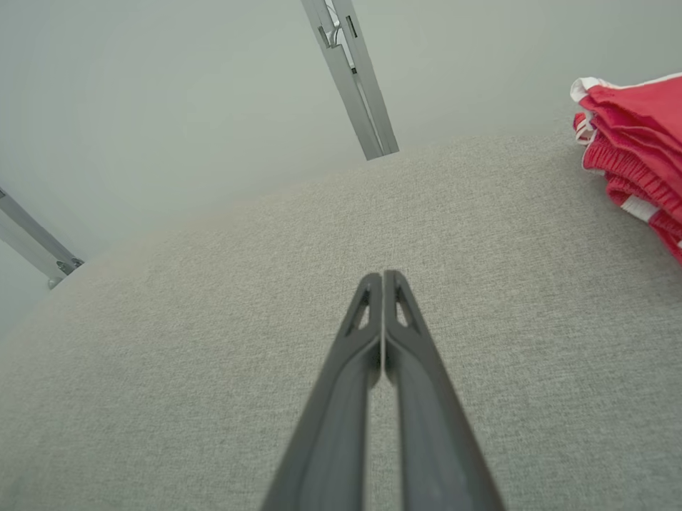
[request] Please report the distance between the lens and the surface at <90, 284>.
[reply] 500 millimeters
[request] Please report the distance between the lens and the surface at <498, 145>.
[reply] 341 millimeters
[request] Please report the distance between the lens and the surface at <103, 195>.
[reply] 951 millimeters
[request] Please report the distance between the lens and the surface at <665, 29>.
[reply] 522 millimeters
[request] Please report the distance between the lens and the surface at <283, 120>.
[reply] 742 millimeters
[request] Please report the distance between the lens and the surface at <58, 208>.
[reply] 1003 millimeters
